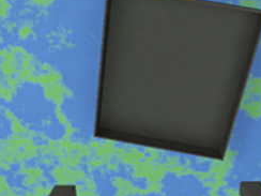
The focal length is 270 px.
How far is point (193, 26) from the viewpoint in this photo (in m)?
0.302

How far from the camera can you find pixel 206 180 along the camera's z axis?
393 mm

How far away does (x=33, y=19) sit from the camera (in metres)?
0.335

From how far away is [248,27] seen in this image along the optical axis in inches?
11.49

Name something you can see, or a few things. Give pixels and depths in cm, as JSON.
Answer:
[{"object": "tray", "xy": [173, 70], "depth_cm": 32.8}]

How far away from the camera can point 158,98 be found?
34.8 centimetres

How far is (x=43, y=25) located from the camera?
1.102ft

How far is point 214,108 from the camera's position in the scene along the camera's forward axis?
341mm

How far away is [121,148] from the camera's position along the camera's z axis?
0.394 meters
